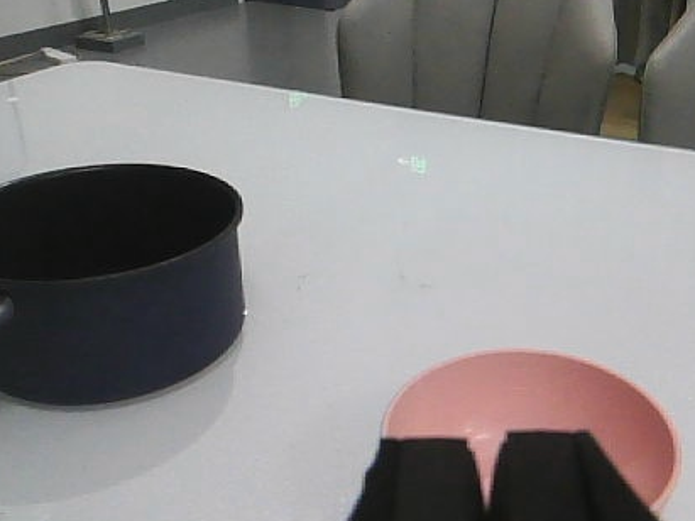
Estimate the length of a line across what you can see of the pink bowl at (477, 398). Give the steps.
Actual size ≈ 13.2 cm
Edge pixels: (386, 413), (675, 436)
Apparent size = √((675 − 386)² + (436 − 413)²) = 290 px
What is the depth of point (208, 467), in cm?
43.3
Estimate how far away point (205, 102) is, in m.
0.991
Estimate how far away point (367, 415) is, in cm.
47.5
